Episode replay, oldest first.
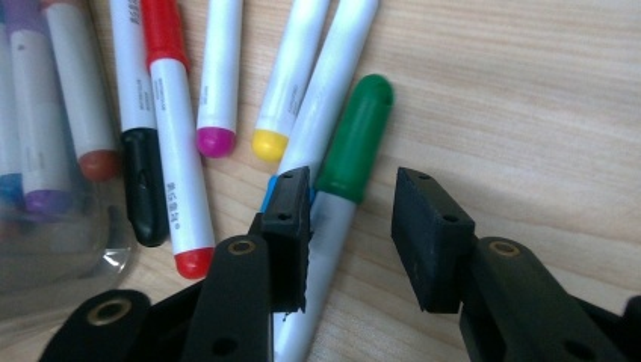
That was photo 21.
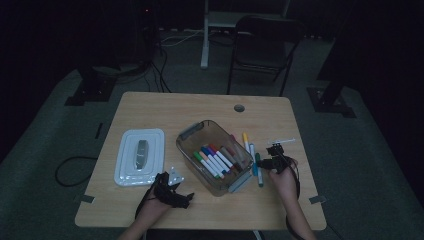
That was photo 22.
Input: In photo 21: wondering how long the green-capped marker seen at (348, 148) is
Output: 1.8 in
